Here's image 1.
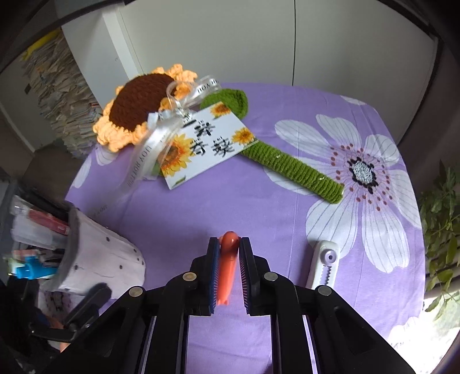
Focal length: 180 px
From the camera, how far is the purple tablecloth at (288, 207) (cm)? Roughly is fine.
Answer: 18
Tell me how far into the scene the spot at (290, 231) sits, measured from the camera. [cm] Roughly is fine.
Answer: 16
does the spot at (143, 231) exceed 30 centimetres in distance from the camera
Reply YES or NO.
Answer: NO.
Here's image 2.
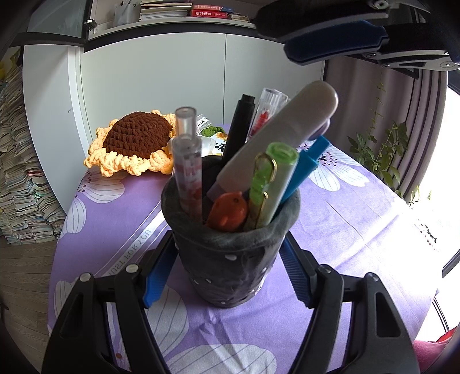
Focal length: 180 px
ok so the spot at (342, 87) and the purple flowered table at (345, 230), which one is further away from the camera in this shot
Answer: spot at (342, 87)
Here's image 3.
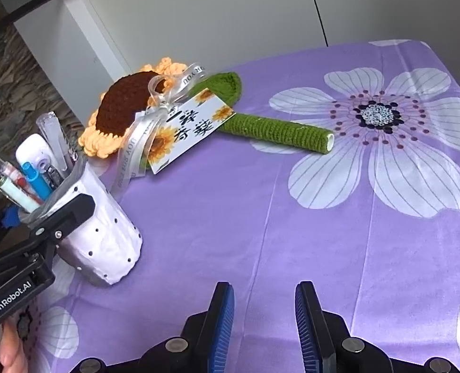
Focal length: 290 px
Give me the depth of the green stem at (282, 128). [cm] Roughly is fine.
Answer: 27
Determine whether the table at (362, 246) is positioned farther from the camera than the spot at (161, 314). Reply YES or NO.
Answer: NO.
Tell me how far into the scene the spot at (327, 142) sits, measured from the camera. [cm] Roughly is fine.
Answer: 24
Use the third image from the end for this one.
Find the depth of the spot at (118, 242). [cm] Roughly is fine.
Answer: 13
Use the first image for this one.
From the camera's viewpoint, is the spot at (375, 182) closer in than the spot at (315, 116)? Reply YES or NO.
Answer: YES.
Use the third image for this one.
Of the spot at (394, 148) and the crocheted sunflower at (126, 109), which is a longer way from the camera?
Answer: crocheted sunflower at (126, 109)
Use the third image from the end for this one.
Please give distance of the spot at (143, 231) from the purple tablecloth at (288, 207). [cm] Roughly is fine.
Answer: 16
